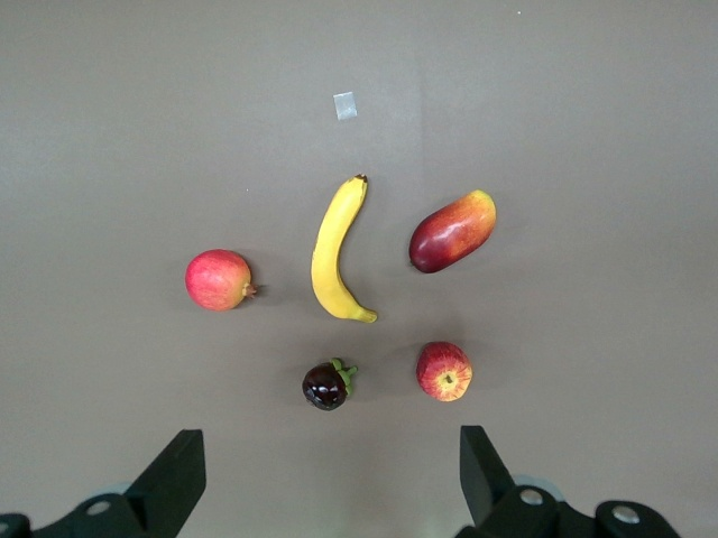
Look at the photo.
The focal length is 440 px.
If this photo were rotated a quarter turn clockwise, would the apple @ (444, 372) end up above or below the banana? below
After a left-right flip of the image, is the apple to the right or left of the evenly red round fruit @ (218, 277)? left
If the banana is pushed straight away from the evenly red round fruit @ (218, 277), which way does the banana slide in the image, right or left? right
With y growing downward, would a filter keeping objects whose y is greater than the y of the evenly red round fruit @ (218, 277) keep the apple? yes
